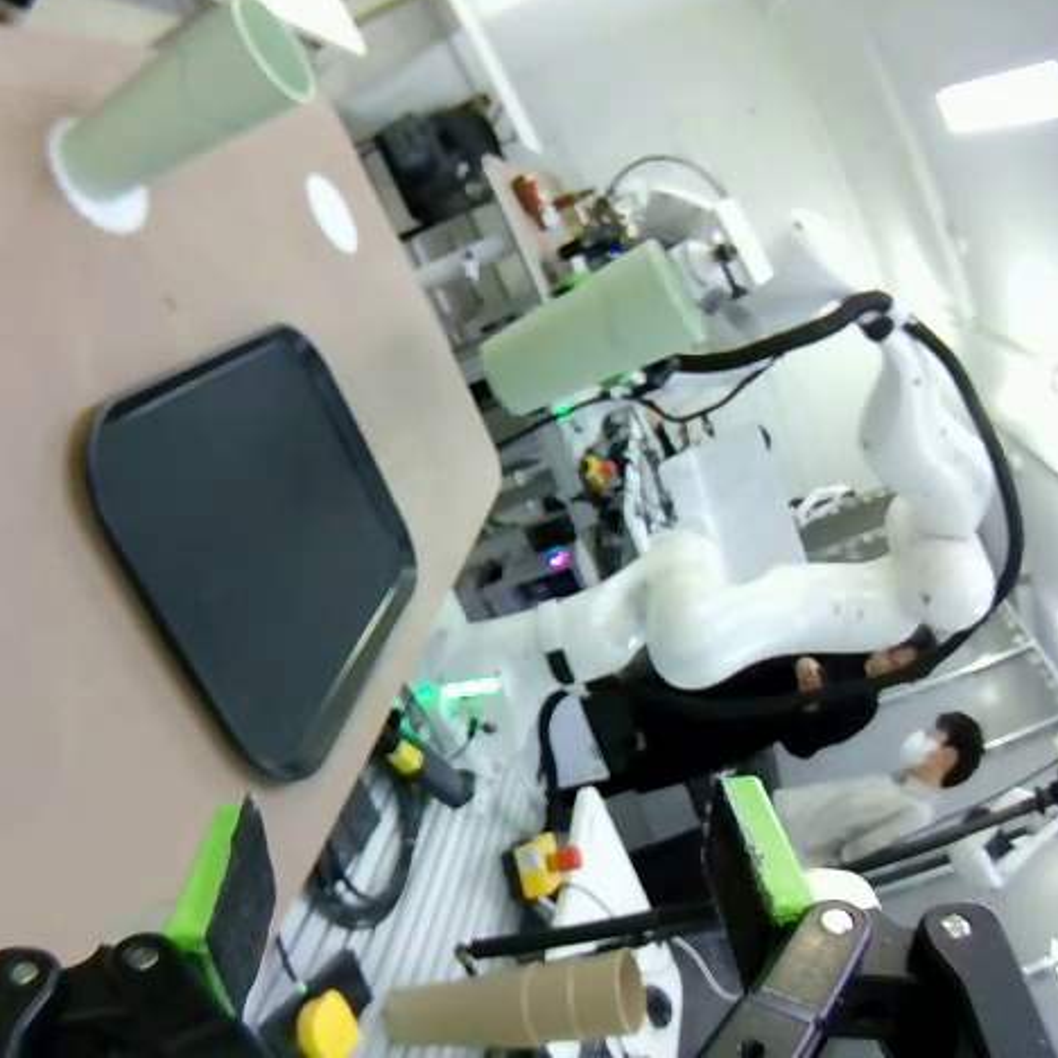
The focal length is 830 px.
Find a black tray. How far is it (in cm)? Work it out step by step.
Position in the image: (252, 521)
Endpoints: (177, 373), (347, 713)
Apparent size = √((347 − 177)² + (713 − 373)²) = 380 px
Real size ≈ 26.3 cm
Distance from the camera = focal length × real size ÷ apparent size = 830 × 26.3 ÷ 380 = 57.4 cm
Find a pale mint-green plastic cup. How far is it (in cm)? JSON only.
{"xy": [231, 68], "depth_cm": 42.1}
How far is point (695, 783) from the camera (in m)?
2.458
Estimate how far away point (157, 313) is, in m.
0.534
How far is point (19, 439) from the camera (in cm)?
38.9
